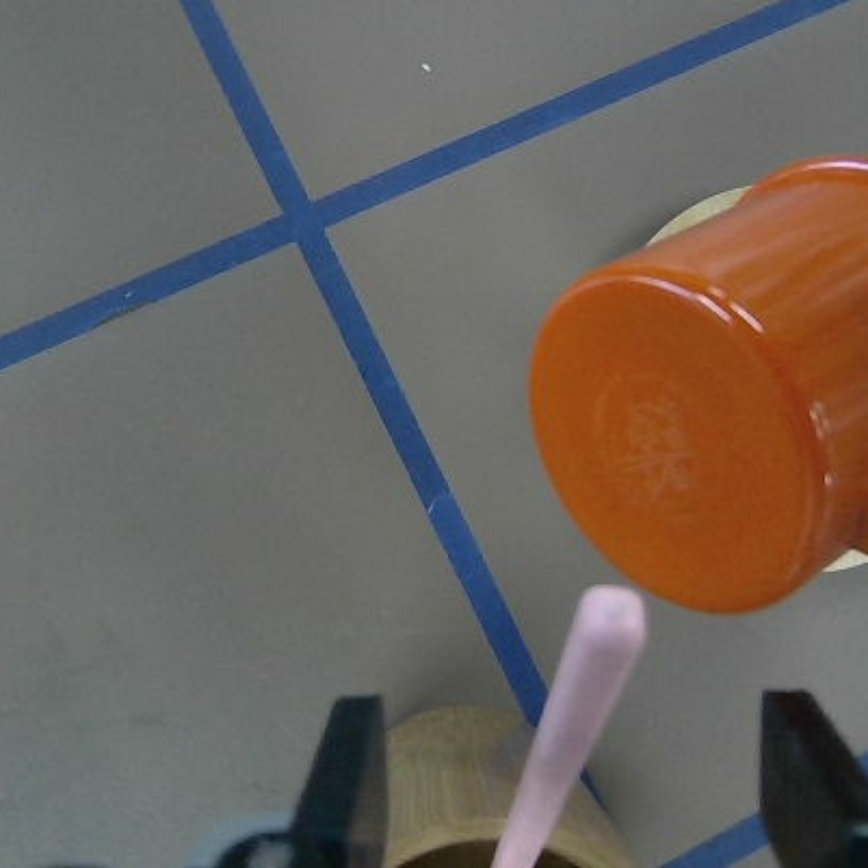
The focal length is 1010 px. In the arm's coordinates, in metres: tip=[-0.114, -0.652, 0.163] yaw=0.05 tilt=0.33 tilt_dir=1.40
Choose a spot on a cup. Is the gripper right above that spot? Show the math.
Cup: pixel (758, 386)
Spot straight below the gripper: (569, 743)
Gap right in the picture: about 0.030 m
Gap up in the picture: about 0.055 m
Picture right, in the arm's axes = (cos(yaw), sin(yaw)) = (cos(0.05), sin(0.05)) = (0.999, 0.050)
Picture up, in the arm's axes = (-sin(yaw), cos(yaw)) = (-0.050, 0.999)
Move = gap right * picture right + gap up * picture up = 0.030 * (0.999, 0.050) + 0.055 * (-0.050, 0.999) = (0.027, 0.056) m
New position = tip + move = (-0.114, -0.652) + (0.027, 0.056) = (-0.087, -0.596) m
Distance to move = sqrt(0.027^2 + 0.056^2) = 0.062 m
Lined up (within 0.02 m)? 0.062 >= 0.02, so no
